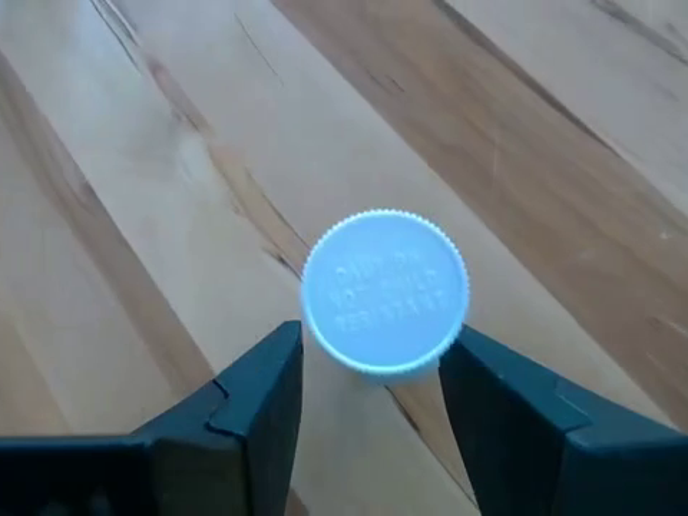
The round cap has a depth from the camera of 7.3 centimeters.
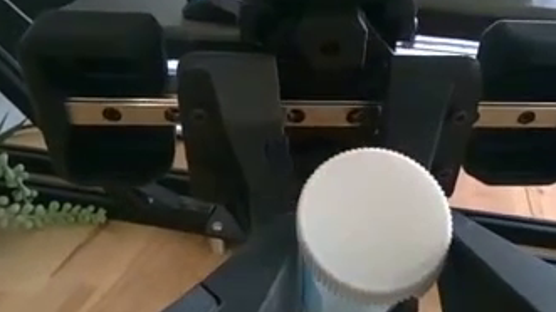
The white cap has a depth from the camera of 9.0 centimeters.
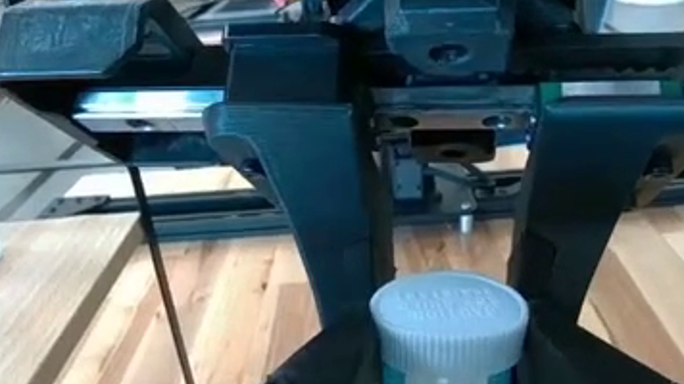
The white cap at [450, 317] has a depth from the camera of 9.7 centimeters.
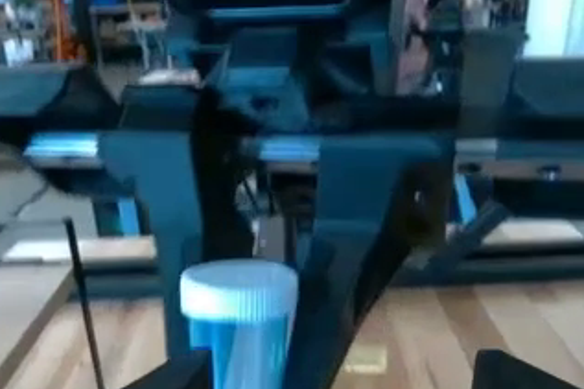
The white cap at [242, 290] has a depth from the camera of 13.5 centimeters.
